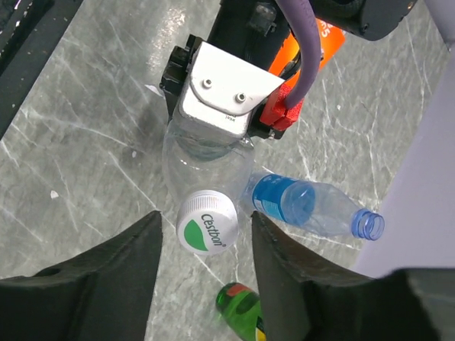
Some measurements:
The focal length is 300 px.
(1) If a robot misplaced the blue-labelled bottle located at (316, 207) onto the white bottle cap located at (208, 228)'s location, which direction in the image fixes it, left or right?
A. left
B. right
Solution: B. right
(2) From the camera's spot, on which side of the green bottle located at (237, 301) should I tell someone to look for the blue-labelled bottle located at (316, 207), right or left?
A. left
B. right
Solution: B. right
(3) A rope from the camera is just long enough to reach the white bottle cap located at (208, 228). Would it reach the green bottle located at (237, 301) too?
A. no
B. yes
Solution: A. no
